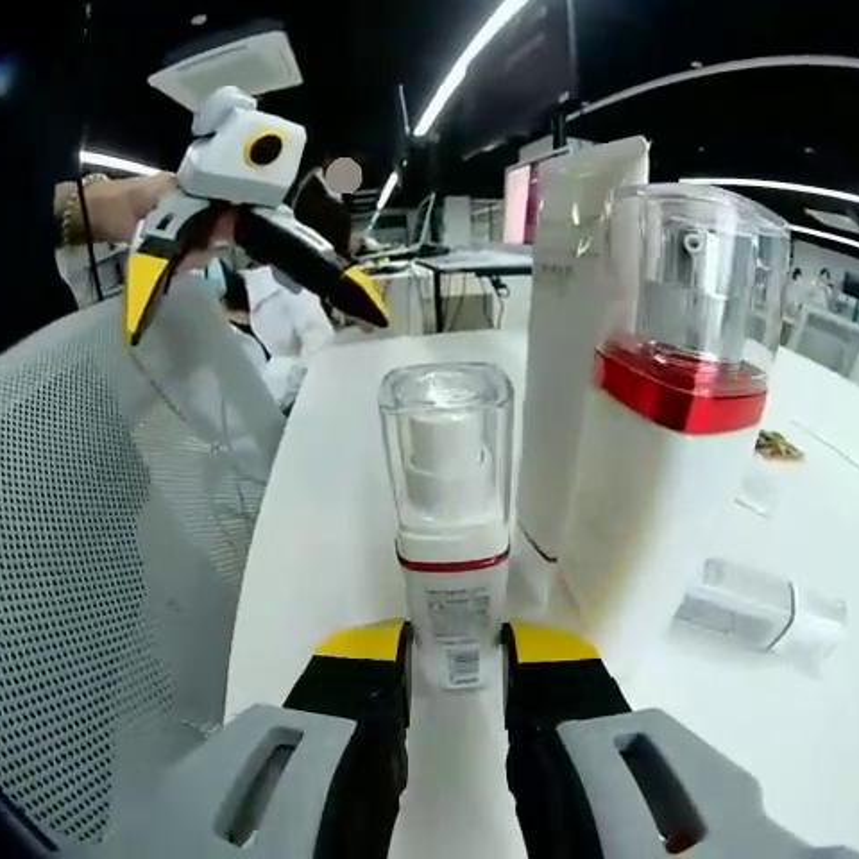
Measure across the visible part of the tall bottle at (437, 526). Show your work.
Actual size ≈ 2.7 cm
Opposite edges: (398, 526), (509, 526)
Size in pixels = 509 - 398 = 111 px
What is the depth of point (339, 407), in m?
0.377
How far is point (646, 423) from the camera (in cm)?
7.2
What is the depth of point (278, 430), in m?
0.347
